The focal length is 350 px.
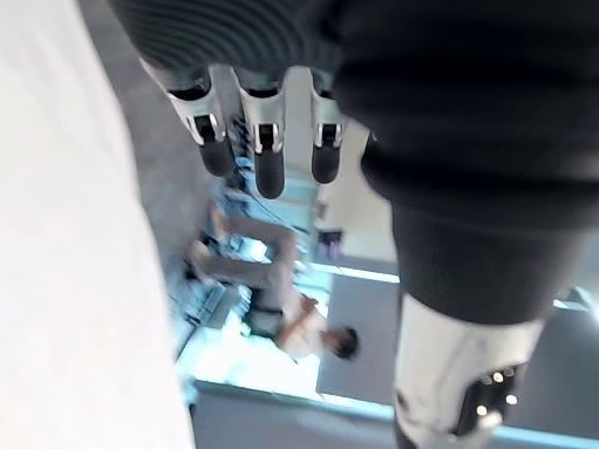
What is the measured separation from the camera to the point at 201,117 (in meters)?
0.14

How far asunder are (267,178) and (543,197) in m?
0.16

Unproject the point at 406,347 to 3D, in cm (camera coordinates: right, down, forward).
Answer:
(2.5, 2.9, 8.3)

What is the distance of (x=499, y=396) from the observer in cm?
8.2

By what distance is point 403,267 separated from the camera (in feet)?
0.25

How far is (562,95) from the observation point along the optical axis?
0.157 feet

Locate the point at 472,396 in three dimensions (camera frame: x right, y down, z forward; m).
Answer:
(0.041, 0.041, 0.082)

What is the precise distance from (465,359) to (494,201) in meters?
0.04

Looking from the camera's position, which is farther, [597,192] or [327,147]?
[327,147]

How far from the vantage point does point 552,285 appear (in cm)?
6.3

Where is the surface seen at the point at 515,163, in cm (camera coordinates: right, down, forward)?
(3.3, -0.9, 5.3)

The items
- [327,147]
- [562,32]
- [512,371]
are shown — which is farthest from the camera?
[327,147]

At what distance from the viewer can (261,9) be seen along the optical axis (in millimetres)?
63

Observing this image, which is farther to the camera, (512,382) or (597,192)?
(512,382)

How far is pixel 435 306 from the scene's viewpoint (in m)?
0.07

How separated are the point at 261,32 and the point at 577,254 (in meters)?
0.07

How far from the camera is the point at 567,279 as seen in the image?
0.211ft

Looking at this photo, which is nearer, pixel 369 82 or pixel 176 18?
pixel 369 82

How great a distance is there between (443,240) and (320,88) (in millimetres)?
59

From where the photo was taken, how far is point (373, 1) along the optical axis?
4.6 cm

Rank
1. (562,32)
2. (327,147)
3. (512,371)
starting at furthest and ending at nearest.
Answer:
(327,147)
(512,371)
(562,32)
